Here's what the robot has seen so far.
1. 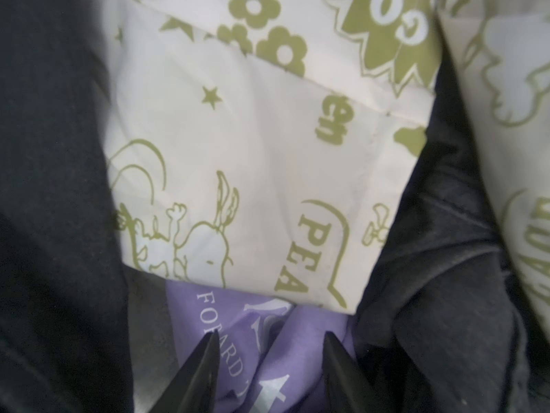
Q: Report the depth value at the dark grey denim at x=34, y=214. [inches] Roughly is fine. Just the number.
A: 3
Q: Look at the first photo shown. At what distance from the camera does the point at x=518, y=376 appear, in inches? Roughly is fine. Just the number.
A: 3
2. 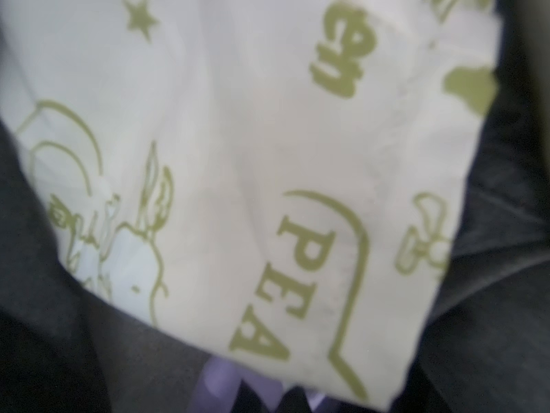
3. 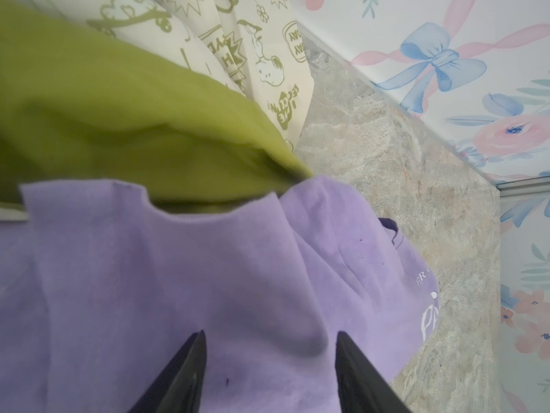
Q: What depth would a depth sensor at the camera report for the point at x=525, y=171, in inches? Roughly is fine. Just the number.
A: 23
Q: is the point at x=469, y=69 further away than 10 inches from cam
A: Yep.
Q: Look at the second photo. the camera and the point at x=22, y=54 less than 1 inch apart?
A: Nope.
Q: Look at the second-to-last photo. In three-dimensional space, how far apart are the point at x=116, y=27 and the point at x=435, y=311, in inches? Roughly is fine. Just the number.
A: 4
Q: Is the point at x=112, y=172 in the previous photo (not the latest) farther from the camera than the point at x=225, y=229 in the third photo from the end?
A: Nope.
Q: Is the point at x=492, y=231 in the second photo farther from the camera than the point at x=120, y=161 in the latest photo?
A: Nope.
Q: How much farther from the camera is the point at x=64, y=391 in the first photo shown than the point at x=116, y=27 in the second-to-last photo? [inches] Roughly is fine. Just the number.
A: 1
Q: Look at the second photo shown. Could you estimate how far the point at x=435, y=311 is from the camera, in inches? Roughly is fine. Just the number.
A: 3
